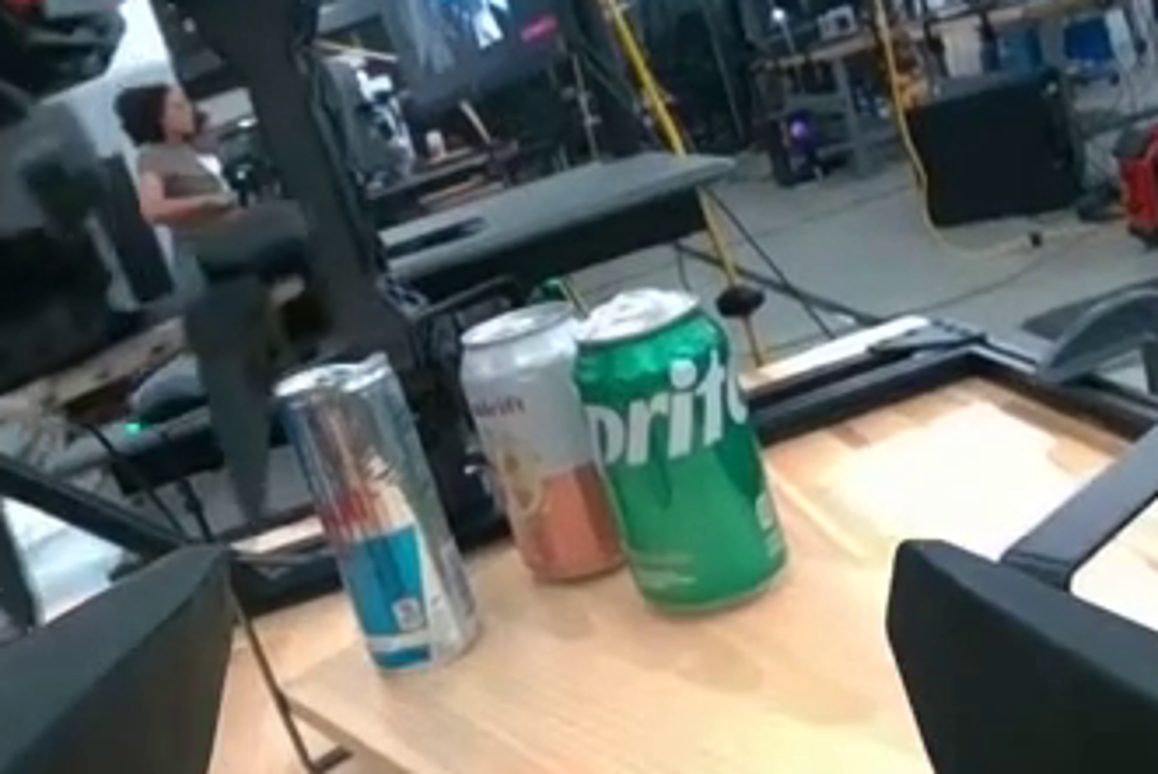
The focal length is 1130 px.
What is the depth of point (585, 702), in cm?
43.5
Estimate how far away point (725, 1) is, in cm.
491.1
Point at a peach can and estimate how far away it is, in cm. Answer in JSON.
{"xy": [540, 453], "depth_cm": 51.9}
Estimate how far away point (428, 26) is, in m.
1.357
